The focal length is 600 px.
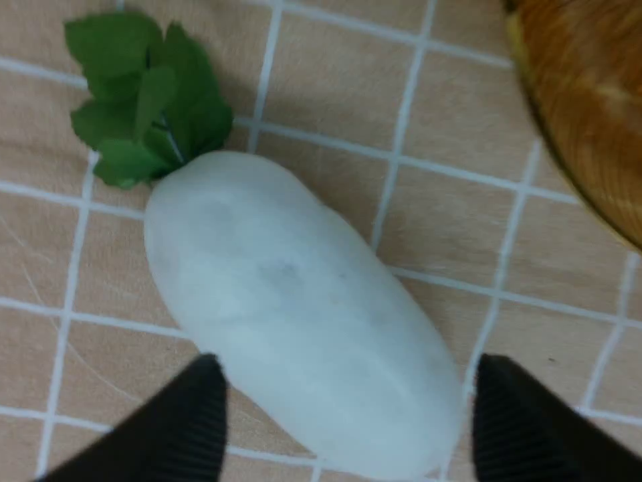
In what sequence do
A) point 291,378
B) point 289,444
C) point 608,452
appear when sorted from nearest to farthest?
1. point 608,452
2. point 291,378
3. point 289,444

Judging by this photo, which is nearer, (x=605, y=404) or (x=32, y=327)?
(x=32, y=327)

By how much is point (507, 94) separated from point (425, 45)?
33 mm

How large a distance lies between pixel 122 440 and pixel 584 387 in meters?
0.193

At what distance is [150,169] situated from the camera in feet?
0.575

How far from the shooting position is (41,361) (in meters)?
0.206

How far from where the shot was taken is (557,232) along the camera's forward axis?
0.215m

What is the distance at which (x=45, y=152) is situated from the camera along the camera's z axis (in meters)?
0.196

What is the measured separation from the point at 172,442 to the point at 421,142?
14.8 centimetres

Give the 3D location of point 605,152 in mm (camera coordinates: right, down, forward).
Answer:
(94, -29, 199)

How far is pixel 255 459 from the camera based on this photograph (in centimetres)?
21.9

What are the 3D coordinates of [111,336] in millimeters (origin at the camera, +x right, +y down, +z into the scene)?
(-71, 32, 207)

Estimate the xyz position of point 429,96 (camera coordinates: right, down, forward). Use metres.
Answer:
(0.037, -0.049, 0.204)

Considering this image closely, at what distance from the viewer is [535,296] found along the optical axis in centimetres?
21.8

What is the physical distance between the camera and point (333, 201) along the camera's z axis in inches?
8.10

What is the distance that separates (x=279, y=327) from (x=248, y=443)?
0.078 meters

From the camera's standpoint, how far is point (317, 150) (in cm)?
20.3

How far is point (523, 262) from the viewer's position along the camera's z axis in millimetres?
216

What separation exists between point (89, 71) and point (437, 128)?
11.2 centimetres

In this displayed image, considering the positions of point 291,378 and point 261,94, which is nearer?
point 291,378

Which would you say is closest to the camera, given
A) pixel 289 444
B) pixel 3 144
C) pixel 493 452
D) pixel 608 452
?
pixel 608 452

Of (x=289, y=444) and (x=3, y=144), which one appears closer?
(x=3, y=144)

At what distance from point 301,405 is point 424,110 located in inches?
4.16
